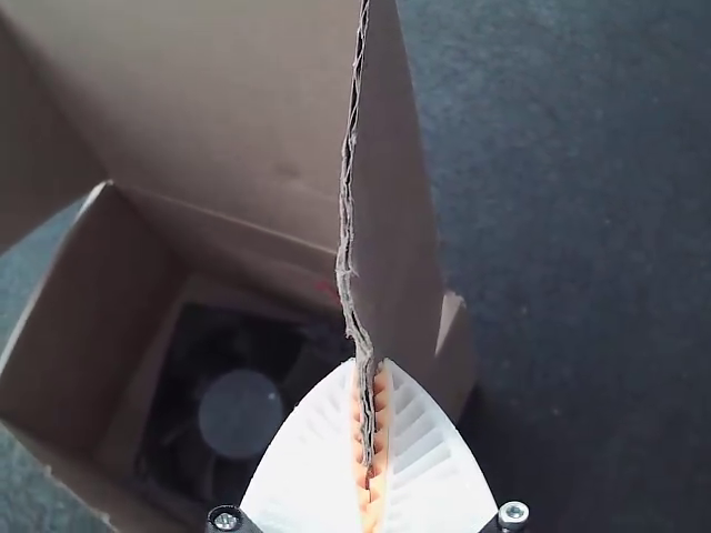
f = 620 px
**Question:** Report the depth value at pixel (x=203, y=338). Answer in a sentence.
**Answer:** It's about 29.9 cm away.

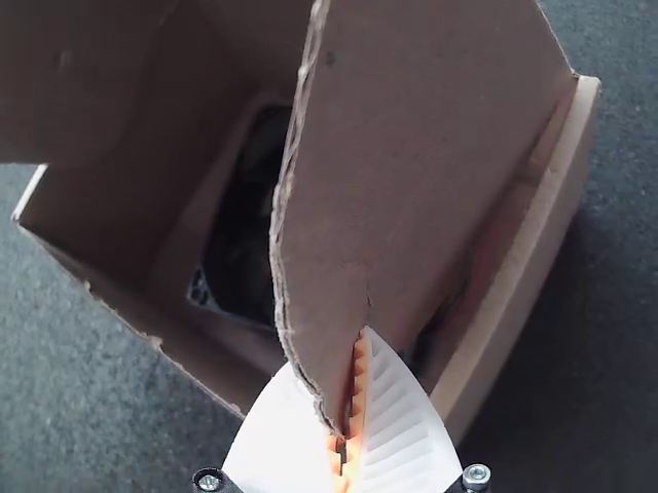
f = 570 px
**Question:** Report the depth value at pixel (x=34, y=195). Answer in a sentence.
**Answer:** It's about 19.4 cm away.

